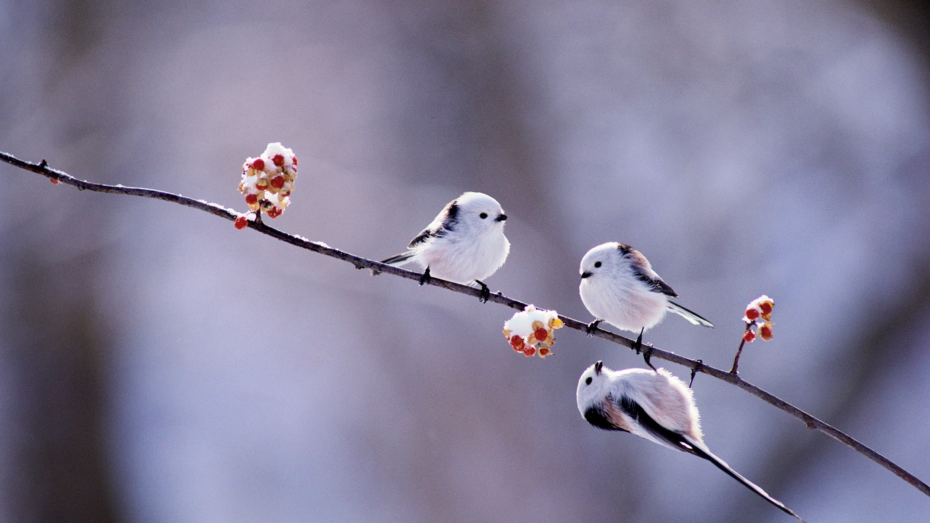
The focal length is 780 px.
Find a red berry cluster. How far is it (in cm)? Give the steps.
Position in the image: (269, 180)
Edge pixels: (243, 227), (282, 145)
Size in pixels = √((282 − 243)² + (227 − 145)²) = 91 px
True size ≈ 3.7 cm
Distance = focal length × true size / size in pixels = 780 × 3.7 / 91 = 31.7 cm
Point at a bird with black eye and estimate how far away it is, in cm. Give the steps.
Position in the image: (652, 413)
Edge pixels: (583, 372), (801, 519)
Size in pixels = √((801 − 583)² + (519 − 372)²) = 263 px
True size ≈ 13.9 cm
Distance = focal length × true size / size in pixels = 780 × 13.9 / 263 = 41.2 cm
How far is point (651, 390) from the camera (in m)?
0.411
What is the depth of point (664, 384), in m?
0.408
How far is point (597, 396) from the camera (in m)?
0.428
